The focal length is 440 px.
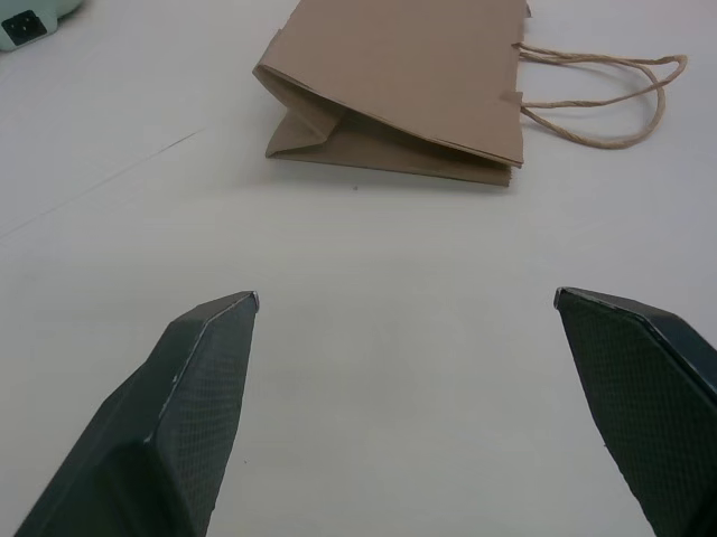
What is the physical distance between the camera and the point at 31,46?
381mm

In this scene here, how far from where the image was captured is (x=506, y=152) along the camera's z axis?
0.234m

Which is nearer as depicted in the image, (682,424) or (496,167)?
(682,424)

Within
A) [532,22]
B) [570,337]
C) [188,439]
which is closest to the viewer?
[188,439]

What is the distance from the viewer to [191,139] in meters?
0.284

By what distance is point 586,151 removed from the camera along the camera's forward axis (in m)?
0.256

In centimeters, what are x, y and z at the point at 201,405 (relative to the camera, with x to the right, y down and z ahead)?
(-2.3, 2.1, 6.7)

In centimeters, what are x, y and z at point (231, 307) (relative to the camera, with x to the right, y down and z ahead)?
(-2.4, 0.8, 8.6)

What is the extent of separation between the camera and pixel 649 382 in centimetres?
6.9

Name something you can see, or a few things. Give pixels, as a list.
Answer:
- bag (403, 91)

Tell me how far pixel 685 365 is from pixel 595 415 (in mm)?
27

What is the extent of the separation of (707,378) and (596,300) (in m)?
0.028

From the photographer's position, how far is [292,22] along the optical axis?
24.6cm

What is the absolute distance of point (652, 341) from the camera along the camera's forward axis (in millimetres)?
69

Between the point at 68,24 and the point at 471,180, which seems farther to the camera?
the point at 68,24

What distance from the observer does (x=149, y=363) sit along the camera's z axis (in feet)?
0.218

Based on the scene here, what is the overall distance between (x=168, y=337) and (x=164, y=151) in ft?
0.797

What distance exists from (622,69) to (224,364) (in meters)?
0.332
